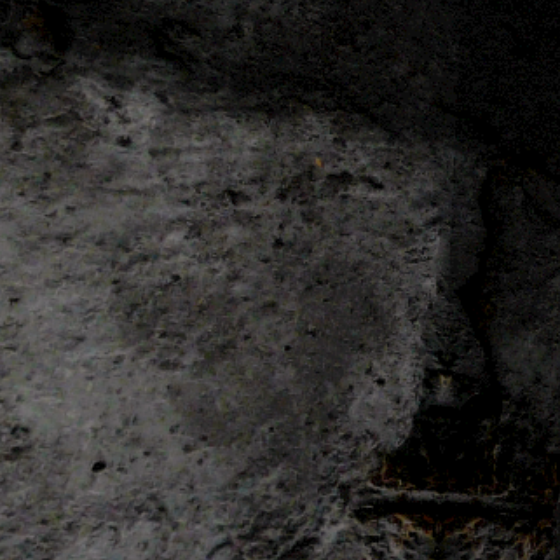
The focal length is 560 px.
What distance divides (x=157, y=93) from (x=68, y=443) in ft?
3.41

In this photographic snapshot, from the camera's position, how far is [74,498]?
1.56m

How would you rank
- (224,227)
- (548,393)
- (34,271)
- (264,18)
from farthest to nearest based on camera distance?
(548,393) > (264,18) > (224,227) > (34,271)

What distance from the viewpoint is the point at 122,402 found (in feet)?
5.32

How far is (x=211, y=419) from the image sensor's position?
169cm

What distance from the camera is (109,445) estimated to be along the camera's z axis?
1.60m

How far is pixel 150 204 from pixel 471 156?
1.24 m

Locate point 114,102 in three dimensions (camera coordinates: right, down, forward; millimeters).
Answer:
(-507, -559, 1714)

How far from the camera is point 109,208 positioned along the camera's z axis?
5.48 ft

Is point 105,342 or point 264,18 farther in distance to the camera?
point 264,18

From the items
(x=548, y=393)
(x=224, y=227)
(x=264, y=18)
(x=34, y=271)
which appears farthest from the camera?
(x=548, y=393)

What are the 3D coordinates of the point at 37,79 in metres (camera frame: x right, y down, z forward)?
(-0.71, -0.60, 1.66)

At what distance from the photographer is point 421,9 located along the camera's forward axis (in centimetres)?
214

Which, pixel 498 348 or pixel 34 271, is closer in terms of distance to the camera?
pixel 34 271

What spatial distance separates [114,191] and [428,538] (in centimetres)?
144

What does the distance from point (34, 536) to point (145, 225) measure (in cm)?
82

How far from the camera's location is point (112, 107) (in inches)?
67.4

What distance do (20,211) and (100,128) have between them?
1.09ft

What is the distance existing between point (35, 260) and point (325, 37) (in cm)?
125

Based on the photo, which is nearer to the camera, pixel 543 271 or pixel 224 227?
pixel 224 227

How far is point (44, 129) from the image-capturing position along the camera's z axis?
164cm

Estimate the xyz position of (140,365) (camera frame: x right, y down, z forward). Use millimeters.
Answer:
(-381, 222, 1646)

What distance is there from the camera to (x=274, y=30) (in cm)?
192
